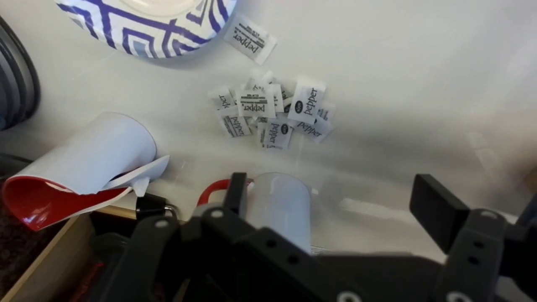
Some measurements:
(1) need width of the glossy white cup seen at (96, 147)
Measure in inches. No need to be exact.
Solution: I'd estimate 3 in.
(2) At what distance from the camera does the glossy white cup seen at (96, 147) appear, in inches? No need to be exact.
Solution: The depth is 11 in.
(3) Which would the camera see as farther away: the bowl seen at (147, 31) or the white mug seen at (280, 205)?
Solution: The more distant is the white mug.
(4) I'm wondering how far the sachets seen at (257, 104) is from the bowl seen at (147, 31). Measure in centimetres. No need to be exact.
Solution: Straight line: 11 cm.
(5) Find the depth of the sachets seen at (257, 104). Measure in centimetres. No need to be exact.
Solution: The camera is 28 cm from the sachets seen at (257, 104).
